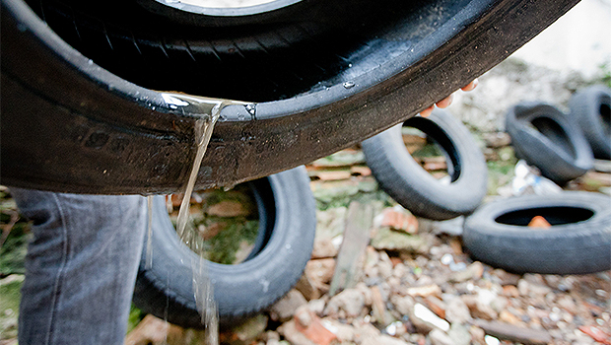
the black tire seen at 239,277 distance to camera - 1.10 m
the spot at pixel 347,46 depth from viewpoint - 0.69 m
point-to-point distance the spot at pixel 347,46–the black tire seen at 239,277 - 0.73 m
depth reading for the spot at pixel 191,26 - 0.62 m
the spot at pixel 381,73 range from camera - 0.56 m
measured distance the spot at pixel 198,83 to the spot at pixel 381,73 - 0.30 m
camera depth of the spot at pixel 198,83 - 0.62 m
